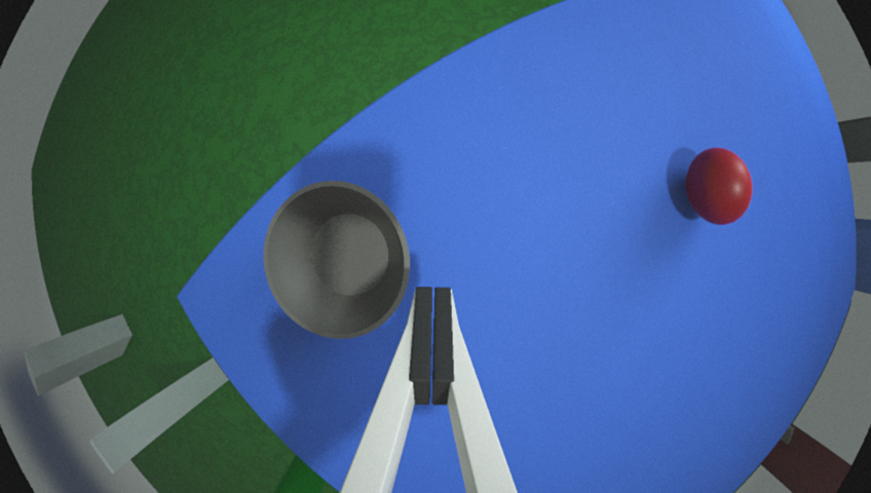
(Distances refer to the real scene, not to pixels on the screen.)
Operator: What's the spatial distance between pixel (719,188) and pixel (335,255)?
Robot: 25 cm.
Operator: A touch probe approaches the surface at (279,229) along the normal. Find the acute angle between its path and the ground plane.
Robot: 17°.
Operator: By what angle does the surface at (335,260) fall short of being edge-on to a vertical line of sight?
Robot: 90°.
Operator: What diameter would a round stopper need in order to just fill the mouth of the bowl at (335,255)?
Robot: 8 cm.
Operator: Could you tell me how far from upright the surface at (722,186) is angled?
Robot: 41°.
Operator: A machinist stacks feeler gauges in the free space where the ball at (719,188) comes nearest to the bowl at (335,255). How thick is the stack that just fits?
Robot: 20 cm.
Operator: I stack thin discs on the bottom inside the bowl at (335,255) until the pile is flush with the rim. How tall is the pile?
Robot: 3 cm.
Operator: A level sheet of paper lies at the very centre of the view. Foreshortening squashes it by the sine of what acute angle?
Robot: 84°.
